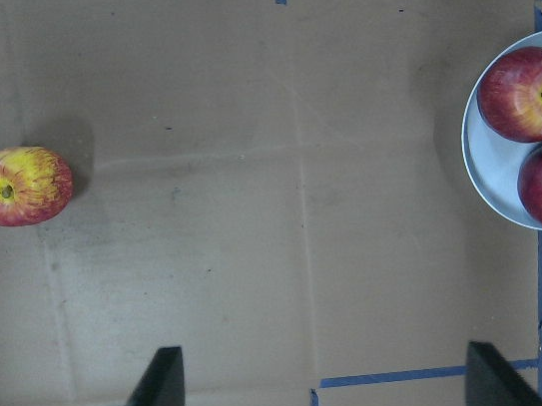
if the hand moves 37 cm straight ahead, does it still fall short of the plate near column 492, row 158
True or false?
False
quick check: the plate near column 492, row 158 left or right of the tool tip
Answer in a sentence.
Relative to the gripper, the plate near column 492, row 158 is on the right.
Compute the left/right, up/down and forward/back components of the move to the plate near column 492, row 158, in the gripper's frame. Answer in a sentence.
The fingertips will meet the plate near column 492, row 158 after a gripper-frame move of 18.0 cm to the right, 6.1 cm up and 28.0 cm forward.
